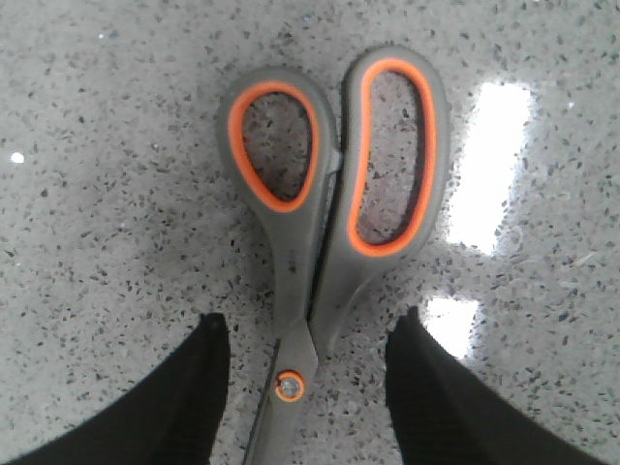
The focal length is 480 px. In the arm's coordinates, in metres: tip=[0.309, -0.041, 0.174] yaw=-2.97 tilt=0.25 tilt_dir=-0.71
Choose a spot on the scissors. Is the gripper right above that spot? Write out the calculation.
Scissors: at (322, 278)
Spot straight below the gripper: (328, 288)
Offset right in the picture ≈ -0.002 m
Offset up in the picture ≈ 0.003 m
Picture right, in the arm's axes = (cos(yaw), sin(yaw)) = (cos(-2.97), sin(-2.97)) = (-0.985, -0.171)
Picture up, in the arm's axes = (-sin(yaw), cos(yaw)) = (0.171, -0.985)
Move = offset right × picture right + offset up × picture up = -0.002 × (-0.985, -0.171) + 0.003 × (0.171, -0.985) = (0.002, -0.003) m
Goal = tip + move = (0.309, -0.041) + (0.002, -0.003) = (0.311, -0.044) m
Distance to move = √(0.002² + (-0.003)²) = 0.004 m
Lined up (within 0.02 m)? 0.004 < 0.02, so yes
